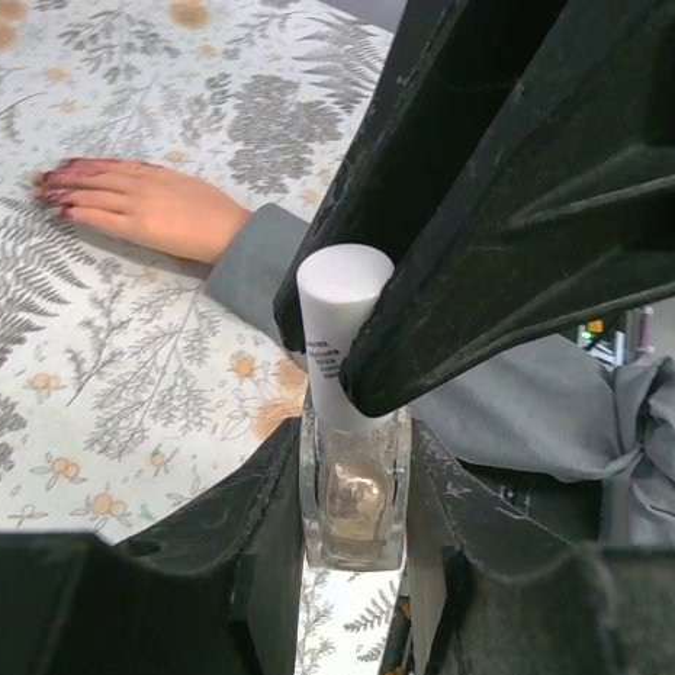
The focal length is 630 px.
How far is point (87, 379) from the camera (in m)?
0.418
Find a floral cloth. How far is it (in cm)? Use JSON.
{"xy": [9, 383], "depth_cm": 40.3}
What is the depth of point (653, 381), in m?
0.422
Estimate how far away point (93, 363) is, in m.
0.424
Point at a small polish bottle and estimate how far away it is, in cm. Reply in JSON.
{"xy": [354, 446], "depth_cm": 11.3}
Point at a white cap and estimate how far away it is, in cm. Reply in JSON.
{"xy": [346, 269], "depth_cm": 9.7}
